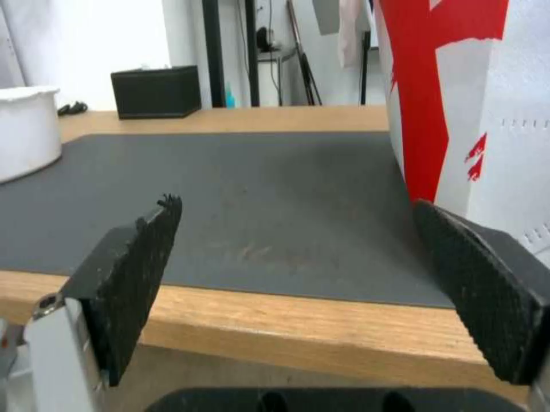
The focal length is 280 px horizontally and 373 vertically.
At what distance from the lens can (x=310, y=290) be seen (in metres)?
0.226

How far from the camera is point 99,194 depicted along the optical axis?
385 millimetres

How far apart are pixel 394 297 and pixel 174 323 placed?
17.0cm

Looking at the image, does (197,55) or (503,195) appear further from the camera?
(197,55)

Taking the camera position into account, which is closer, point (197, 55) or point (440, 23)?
point (440, 23)

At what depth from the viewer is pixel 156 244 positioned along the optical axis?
101mm

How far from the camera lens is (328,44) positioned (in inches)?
108.41

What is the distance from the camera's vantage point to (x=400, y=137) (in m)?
0.254

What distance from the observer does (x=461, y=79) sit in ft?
0.599

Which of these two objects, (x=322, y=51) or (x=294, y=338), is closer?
(x=294, y=338)

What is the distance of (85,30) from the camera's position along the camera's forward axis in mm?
871

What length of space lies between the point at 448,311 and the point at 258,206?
0.206 meters

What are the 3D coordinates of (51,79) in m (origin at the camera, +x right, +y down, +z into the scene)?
(-0.756, -0.307, 0.945)

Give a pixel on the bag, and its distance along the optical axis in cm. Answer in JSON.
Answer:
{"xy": [459, 115], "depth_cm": 18.7}

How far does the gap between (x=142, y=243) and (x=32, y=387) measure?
0.039m

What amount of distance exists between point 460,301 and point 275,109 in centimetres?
72.5

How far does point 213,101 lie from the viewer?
1.002 metres

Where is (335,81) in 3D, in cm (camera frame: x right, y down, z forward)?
(62.2, -91.7, 285.5)
